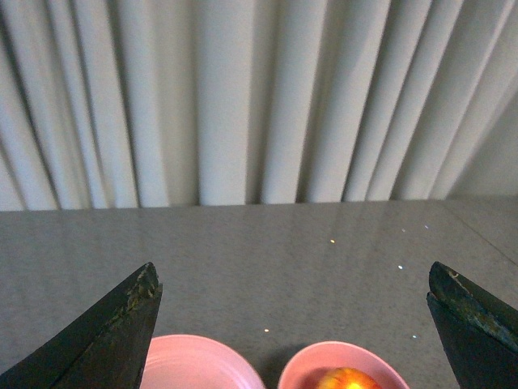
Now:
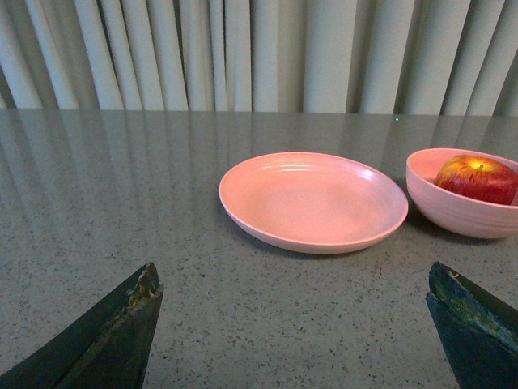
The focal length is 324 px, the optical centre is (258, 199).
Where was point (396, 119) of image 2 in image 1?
[298, 210]
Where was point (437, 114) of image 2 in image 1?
[338, 201]
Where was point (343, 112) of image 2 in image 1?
[243, 203]
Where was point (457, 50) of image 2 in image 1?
[355, 142]
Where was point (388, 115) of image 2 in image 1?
[289, 205]
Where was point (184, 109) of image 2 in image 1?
[52, 207]
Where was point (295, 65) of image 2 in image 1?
[186, 154]
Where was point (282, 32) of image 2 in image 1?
[166, 126]
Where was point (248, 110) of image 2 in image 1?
[133, 206]
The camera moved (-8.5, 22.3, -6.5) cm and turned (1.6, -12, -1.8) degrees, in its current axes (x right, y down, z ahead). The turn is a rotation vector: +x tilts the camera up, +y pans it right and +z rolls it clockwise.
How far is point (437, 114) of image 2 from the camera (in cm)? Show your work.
Same point in image 1: (338, 201)
Lens distortion: small
Corrected for the turn = (338, 201) rotated by (-1.6, 12, 1.8) degrees = (415, 214)
Shift in y = 214 - 114 = 100 px
Pixels from centre = 214 - 199 = 15 px
Depth = (focal length · move down - pixels from centre · move ahead) / shift = (324 · 22.3 - 15 · (-6.5)) / 100 = (7225.2 - (-97.5)) / 100 = 7322.7 / 100 = 73.2 cm
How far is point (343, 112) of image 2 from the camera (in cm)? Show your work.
Same point in image 1: (243, 203)
Lens distortion: small
Corrected for the turn = (243, 203) rotated by (-1.6, 12, 1.8) degrees = (311, 213)
Shift in y = 213 - 112 = 101 px
Pixels from centre = 213 - 199 = 14 px
Depth = (focal length · move down - pixels from centre · move ahead) / shift = (324 · 22.3 - 14 · (-6.5)) / 101 = (7225.2 - (-91)) / 101 = 7316.2 / 101 = 72.4 cm
